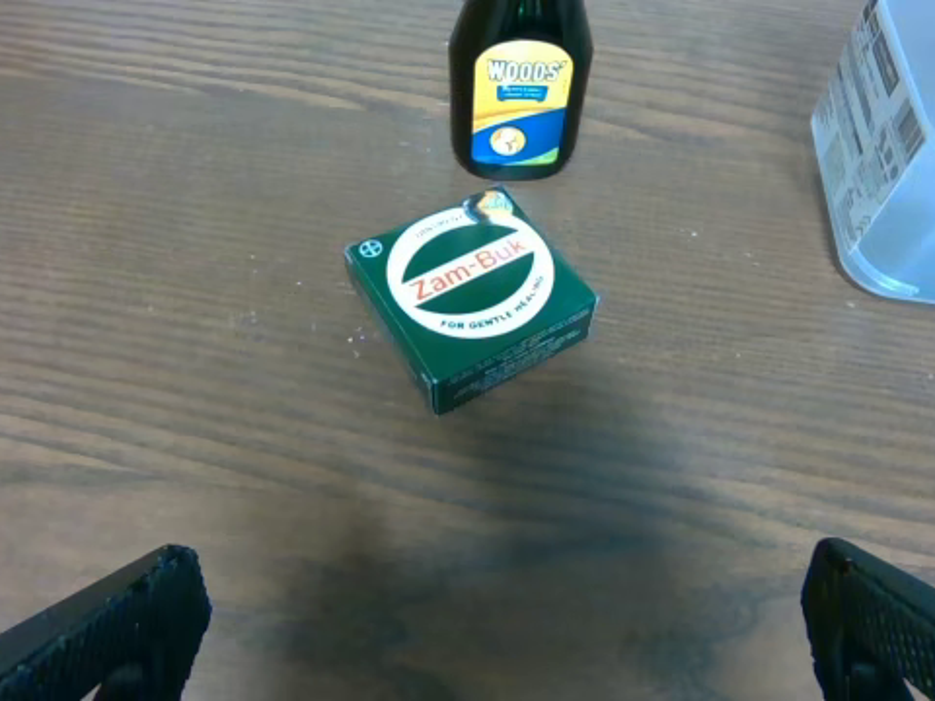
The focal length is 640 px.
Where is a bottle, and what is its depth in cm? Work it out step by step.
Location: (521, 41)
Edges: (450, 90), (583, 90)
Span in the image = 583 − 450 = 133 px
Real span ≈ 5.0 cm
Distance from the camera = focal length × real span / span in the image = 640 × 5.0 / 133 = 24.1 cm
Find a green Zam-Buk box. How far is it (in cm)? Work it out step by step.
Location: (482, 300)
Edges: (391, 333), (552, 247)
Span in the image = √((552 − 391)² + (333 − 247)²) = 183 px
Real span ≈ 6.4 cm
Distance from the camera = focal length × real span / span in the image = 640 × 6.4 / 183 = 22.4 cm
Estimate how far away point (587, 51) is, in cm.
23.0
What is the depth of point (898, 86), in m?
0.209
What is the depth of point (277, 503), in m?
0.197
